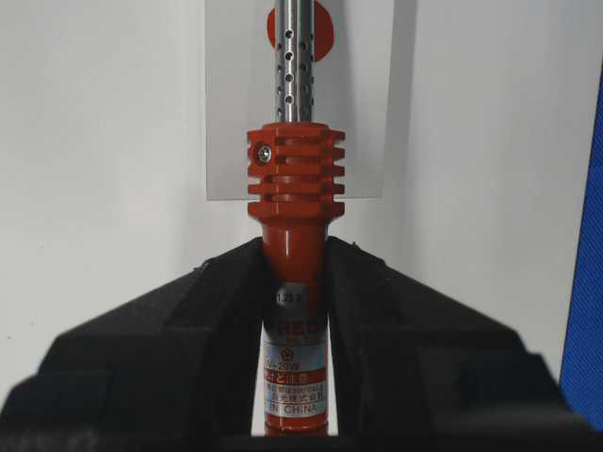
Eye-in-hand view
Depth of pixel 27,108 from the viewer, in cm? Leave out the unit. 18.4
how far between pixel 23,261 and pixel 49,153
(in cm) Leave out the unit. 3.6
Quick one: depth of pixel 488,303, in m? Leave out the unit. 0.232
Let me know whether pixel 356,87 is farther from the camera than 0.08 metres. Yes
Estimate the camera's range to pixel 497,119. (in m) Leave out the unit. 0.214
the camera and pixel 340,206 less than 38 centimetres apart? Yes
